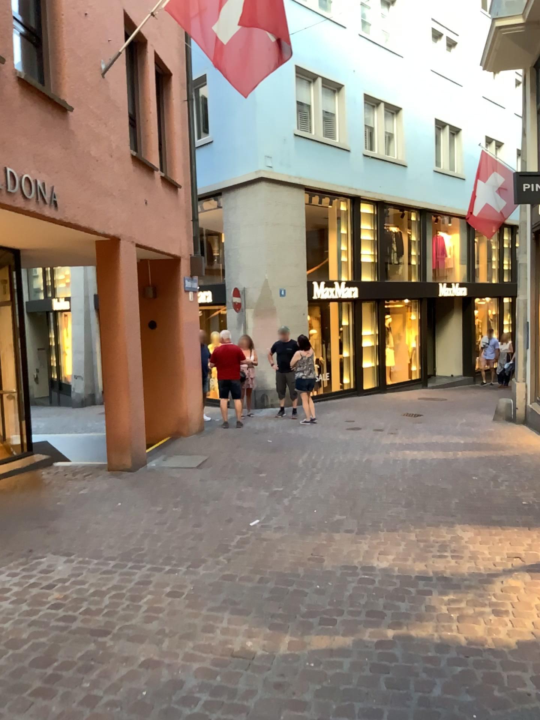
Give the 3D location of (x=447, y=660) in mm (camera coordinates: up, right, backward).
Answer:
(-1286, 742, -2502)

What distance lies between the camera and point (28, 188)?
466 cm

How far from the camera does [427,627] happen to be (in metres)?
2.82

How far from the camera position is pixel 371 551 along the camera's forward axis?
12.9 feet

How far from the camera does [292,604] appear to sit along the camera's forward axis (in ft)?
10.2

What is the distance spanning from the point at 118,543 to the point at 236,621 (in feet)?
4.79

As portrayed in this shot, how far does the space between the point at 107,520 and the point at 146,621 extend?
6.04 ft

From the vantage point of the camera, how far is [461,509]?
484 cm

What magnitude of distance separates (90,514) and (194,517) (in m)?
0.82

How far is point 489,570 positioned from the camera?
352 centimetres

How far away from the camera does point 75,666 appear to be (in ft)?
8.04

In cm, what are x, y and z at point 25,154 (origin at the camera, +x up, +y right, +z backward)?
(152, -188, -464)

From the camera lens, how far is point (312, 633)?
2.79m

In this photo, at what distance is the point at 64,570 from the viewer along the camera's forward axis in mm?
3518

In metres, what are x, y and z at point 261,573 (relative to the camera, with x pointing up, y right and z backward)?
(-1.31, -0.04, -3.56)
